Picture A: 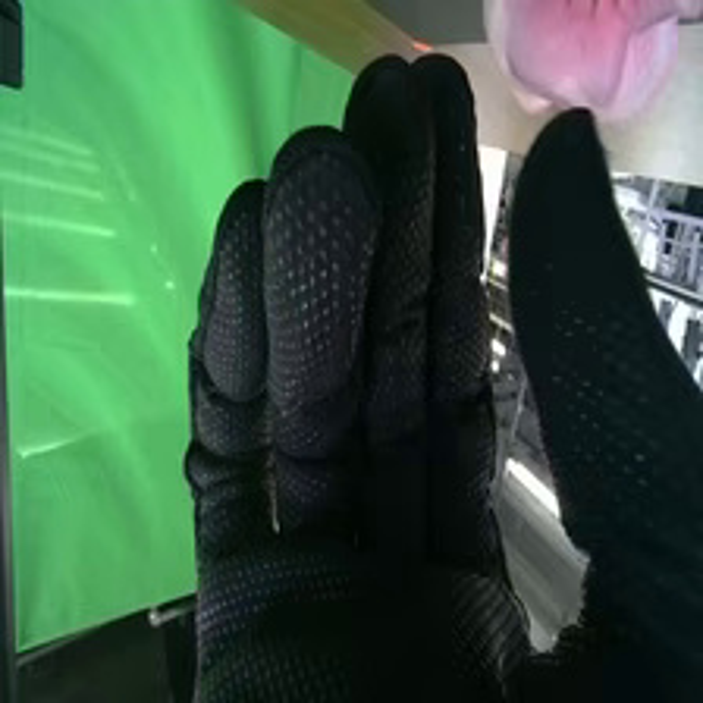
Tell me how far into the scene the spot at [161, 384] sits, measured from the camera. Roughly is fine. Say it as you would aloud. forty-three inches
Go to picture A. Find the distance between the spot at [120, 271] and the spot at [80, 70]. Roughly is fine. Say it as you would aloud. eleven inches
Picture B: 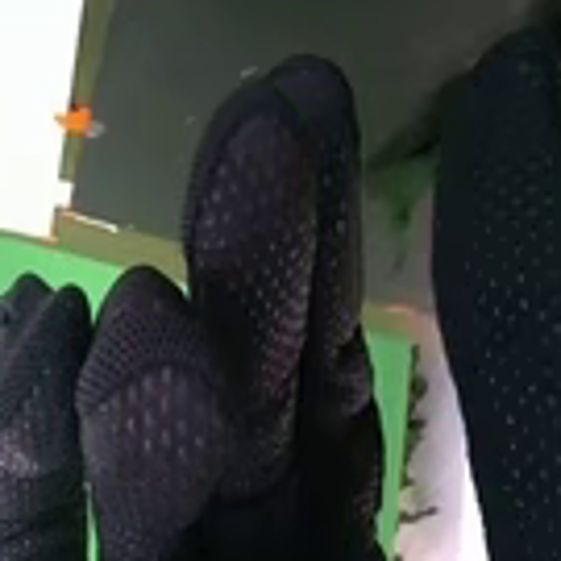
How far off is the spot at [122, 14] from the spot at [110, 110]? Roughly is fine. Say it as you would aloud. two inches
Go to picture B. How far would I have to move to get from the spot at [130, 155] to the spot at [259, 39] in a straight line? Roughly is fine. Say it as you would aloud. three inches
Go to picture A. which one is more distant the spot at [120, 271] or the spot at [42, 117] the spot at [120, 271]
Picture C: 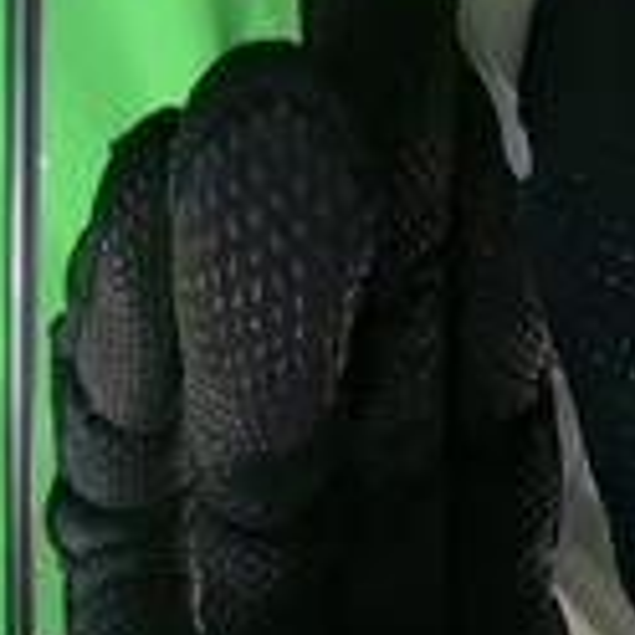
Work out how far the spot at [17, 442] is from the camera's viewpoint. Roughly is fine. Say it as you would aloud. fifteen inches
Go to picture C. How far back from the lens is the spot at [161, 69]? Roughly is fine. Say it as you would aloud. forty-six inches
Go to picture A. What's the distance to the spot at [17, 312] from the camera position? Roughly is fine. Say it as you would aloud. thirty-four inches
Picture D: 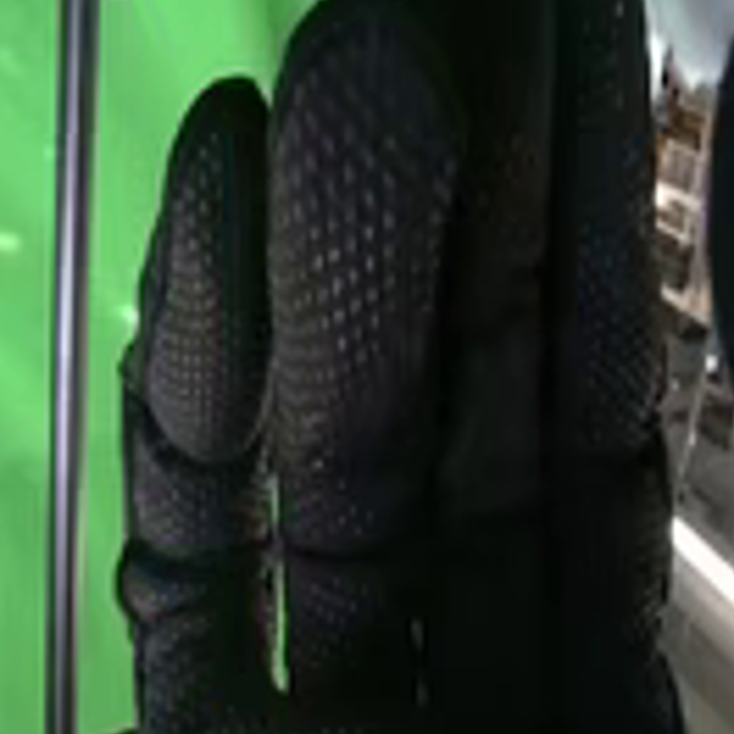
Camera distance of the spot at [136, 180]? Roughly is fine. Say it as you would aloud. forty-six inches
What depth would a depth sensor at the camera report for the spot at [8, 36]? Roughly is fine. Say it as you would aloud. forty inches
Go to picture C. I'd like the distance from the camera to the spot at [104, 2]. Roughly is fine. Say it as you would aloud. forty-three inches
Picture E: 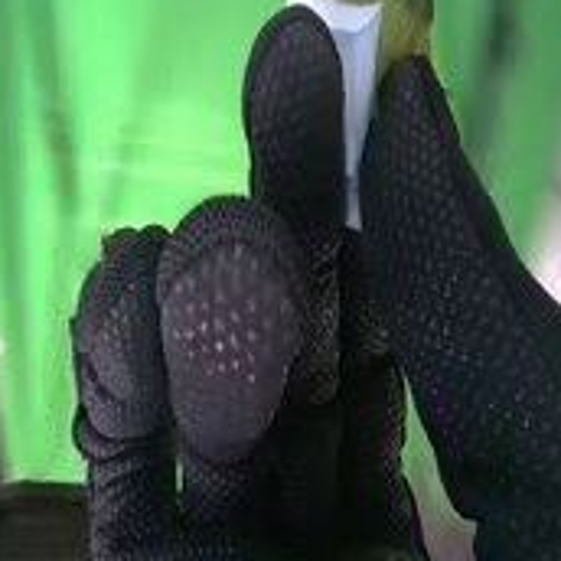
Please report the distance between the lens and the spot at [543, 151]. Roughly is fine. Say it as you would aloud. fifty-two inches
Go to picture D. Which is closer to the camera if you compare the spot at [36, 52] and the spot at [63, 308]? the spot at [63, 308]
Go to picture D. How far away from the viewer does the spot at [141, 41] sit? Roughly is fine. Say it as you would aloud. forty-four inches
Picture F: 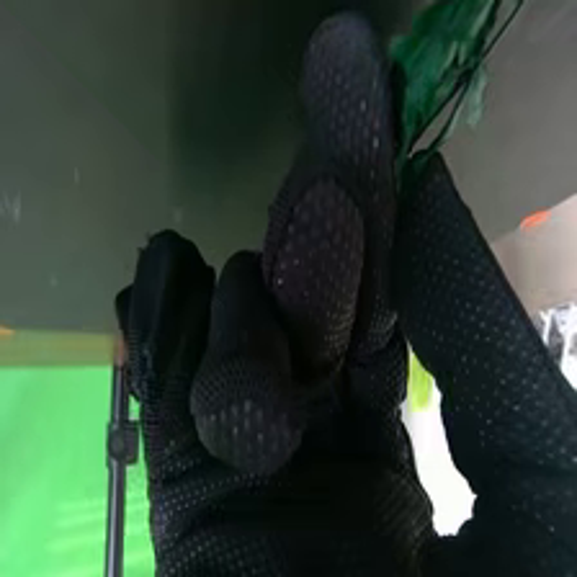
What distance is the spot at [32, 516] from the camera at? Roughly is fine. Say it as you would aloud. thirty-five inches
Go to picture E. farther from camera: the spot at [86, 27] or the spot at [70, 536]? the spot at [70, 536]
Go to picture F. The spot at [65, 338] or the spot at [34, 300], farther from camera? the spot at [65, 338]
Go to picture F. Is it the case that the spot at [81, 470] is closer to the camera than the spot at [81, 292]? no
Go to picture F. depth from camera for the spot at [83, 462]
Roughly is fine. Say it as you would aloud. thirty-eight inches
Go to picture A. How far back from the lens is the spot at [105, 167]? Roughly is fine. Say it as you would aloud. thirty-five inches
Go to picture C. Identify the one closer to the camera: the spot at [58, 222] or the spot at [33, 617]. the spot at [33, 617]
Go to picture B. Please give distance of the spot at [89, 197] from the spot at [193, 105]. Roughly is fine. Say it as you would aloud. five inches
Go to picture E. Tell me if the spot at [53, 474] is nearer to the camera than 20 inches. no
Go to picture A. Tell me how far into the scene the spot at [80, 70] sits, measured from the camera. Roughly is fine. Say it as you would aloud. thirty-three inches
